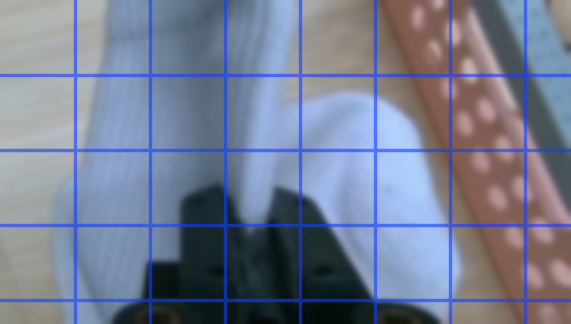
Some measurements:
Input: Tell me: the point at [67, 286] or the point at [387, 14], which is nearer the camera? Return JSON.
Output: {"answer": "point at [67, 286]"}
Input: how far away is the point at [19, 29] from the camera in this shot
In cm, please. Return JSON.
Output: {"answer_cm": 22.2}
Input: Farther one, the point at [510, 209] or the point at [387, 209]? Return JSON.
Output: {"answer": "point at [510, 209]"}
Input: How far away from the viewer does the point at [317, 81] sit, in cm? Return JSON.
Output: {"answer_cm": 24.3}
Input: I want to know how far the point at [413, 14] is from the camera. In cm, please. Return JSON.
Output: {"answer_cm": 23.3}
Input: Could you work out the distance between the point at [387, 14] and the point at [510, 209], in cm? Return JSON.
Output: {"answer_cm": 9.6}
